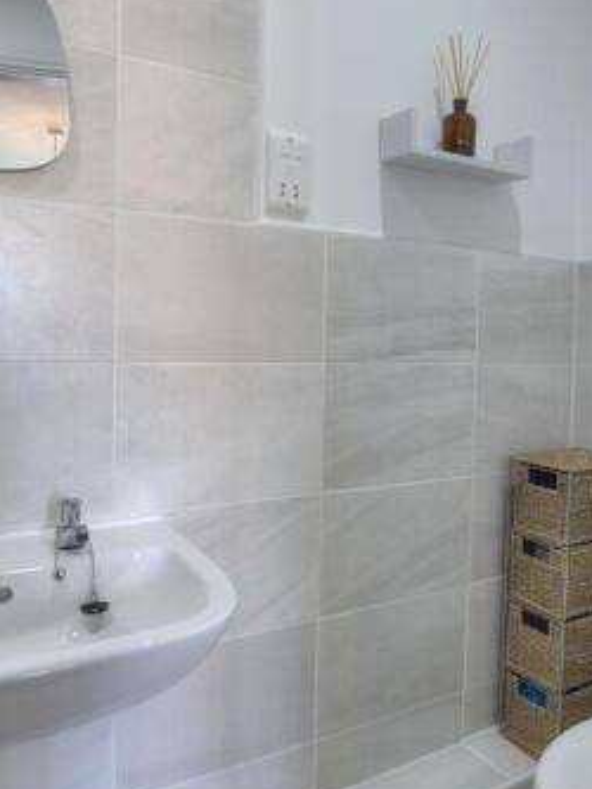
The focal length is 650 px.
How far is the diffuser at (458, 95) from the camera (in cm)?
136.3
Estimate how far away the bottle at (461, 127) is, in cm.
136.5
